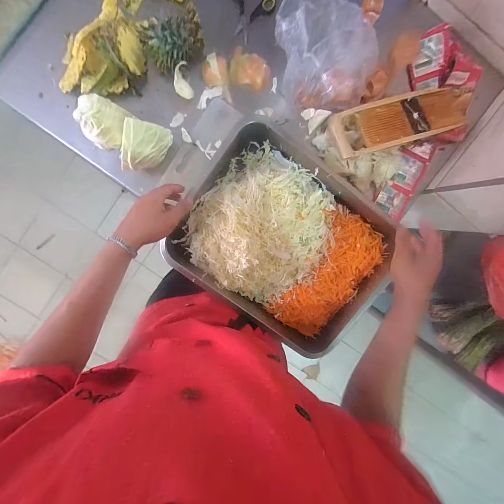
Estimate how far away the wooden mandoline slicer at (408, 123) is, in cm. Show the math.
Edges: (331, 139), (471, 97)
True span: about 31.2 cm
Apparent span = sqrt((471 - 331)^2 + (139 - 97)^2) = 146 px
Focal length: about 250 px
Depth = focal length * true span / apparent span = 250 * 31.2 / 146 = 53.4 cm
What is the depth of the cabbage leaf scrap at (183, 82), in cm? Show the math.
Edges: (180, 61), (190, 100)
True span: about 8.2 cm
Apparent span = sqrt((190 - 180)^2 + (100 - 61)^2) = 40 px
Depth = focal length * true span / apparent span = 250 * 8.2 / 40 = 51.2 cm
